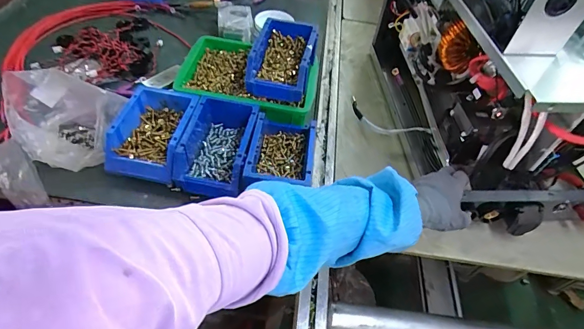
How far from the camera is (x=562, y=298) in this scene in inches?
49.91

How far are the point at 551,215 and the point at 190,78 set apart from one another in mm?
683

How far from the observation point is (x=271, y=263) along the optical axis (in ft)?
0.96

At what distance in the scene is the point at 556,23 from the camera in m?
0.38

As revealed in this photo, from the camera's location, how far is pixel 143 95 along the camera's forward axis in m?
0.60

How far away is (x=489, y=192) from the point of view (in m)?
0.52

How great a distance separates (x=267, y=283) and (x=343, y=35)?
2.770 feet

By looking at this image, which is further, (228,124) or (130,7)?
(130,7)

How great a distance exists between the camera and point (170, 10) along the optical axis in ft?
2.97

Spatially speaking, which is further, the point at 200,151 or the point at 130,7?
the point at 130,7

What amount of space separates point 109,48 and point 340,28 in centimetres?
61.8

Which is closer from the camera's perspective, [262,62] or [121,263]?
[121,263]

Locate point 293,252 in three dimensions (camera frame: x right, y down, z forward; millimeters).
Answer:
(1, 79, 313)

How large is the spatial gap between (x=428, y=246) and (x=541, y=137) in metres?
0.24

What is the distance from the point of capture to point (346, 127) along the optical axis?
731mm

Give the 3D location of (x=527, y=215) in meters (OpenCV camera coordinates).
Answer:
(0.357, 0.077, 0.528)

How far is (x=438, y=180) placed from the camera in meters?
0.50

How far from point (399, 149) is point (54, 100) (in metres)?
0.61

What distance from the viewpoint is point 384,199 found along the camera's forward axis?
1.324 ft

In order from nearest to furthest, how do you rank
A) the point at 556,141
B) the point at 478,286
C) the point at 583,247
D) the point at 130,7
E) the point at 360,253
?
the point at 360,253 → the point at 556,141 → the point at 583,247 → the point at 130,7 → the point at 478,286

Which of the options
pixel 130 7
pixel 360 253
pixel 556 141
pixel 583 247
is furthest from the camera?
pixel 130 7

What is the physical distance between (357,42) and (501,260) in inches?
24.96

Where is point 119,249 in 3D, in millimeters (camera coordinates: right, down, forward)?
(-91, 45, 183)
